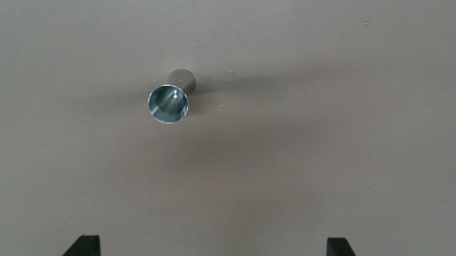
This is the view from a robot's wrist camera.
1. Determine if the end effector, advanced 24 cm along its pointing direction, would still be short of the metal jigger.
Yes.
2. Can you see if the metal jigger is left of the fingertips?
Yes.
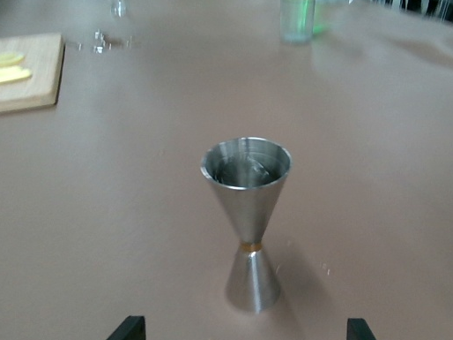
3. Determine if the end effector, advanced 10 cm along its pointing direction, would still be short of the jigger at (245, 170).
No.
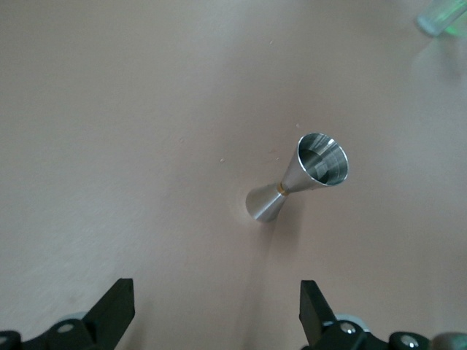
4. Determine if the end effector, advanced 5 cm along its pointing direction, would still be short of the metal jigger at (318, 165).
Yes.
